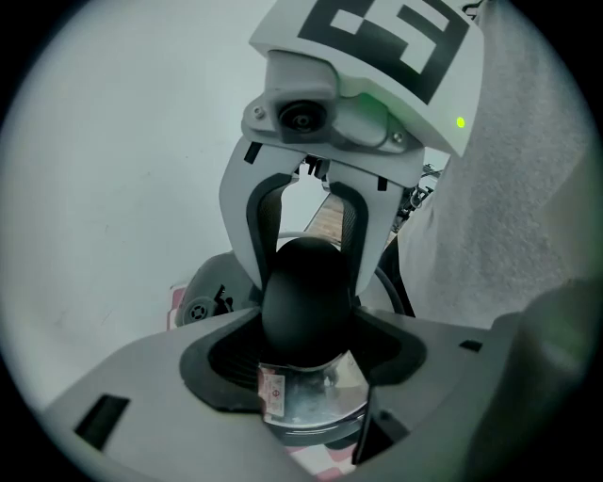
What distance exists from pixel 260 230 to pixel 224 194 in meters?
0.04

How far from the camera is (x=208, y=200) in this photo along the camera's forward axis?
0.38m

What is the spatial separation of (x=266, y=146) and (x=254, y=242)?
71 millimetres

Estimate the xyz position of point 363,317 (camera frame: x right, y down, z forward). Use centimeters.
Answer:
(3.5, 4.6, 7.2)

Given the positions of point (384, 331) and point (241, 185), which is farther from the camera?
point (241, 185)

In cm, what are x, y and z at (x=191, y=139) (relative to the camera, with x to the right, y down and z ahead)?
(-27.4, -24.7, 25.8)

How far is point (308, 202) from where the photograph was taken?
1.49m

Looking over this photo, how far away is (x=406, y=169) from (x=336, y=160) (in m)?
0.05

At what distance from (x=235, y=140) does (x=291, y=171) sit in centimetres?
44.6

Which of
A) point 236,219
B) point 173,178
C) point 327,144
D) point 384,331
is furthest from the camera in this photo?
point 173,178

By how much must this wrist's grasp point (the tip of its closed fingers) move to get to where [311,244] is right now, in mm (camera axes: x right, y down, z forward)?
(0, -49, 5)

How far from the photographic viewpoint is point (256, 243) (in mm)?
110

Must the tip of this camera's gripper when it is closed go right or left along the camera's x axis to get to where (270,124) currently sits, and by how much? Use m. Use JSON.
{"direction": "left", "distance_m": 0.026}

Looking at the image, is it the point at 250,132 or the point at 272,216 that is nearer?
the point at 250,132

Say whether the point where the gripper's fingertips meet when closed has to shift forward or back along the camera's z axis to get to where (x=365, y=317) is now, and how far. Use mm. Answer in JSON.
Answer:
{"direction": "back", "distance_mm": 39}

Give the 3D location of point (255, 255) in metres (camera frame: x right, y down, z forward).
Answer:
(-0.037, 0.014, 0.112)

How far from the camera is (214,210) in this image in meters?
0.41

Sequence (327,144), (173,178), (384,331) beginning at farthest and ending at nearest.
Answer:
(173,178) → (327,144) → (384,331)

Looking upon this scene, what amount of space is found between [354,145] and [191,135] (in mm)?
406

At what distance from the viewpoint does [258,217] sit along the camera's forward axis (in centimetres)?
10.5

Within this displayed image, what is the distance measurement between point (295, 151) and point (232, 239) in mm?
82

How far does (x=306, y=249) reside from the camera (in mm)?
111

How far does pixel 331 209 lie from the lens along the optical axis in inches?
79.65

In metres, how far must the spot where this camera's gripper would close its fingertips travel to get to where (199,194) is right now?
0.42

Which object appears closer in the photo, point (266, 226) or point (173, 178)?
point (266, 226)

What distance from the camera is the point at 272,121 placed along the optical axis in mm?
67

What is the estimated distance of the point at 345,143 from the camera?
7.4 cm
